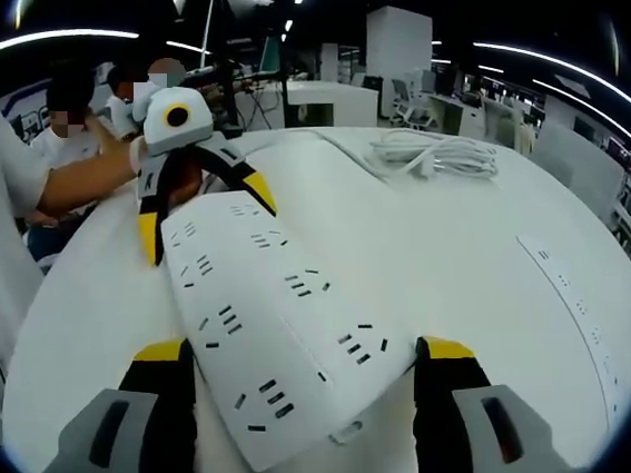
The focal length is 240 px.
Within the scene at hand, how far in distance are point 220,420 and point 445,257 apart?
0.665ft

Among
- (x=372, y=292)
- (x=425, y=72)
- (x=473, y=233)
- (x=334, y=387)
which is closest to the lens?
(x=334, y=387)

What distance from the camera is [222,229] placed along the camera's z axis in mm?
165

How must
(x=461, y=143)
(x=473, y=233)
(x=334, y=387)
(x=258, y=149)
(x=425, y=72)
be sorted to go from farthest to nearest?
1. (x=425, y=72)
2. (x=258, y=149)
3. (x=461, y=143)
4. (x=473, y=233)
5. (x=334, y=387)

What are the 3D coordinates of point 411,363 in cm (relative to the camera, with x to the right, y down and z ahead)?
(4.7, 6.1, 9.5)

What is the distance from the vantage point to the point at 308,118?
203.6 centimetres

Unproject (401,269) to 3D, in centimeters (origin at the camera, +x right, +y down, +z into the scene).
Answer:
(6.6, 2.5, 17.2)

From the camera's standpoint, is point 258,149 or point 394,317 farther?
point 258,149

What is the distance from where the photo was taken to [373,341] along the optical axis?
9.9 cm

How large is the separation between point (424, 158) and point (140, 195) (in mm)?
333

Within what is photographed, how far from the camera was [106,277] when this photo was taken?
15.8cm

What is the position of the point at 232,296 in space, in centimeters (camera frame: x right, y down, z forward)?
(-4.5, 3.3, 11.9)

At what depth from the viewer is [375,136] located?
0.46 meters

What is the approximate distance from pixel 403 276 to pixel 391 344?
7.7cm

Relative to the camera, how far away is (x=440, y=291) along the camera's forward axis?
0.507 ft

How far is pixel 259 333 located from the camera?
10.0 centimetres

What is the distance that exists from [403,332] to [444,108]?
11.642 feet

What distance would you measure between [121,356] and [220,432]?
0.294ft

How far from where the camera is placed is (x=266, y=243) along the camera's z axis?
156 mm

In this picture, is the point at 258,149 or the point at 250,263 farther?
the point at 258,149

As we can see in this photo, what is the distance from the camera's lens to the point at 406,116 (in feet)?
8.50

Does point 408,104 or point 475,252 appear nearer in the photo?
point 475,252

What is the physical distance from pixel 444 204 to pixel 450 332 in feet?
0.57
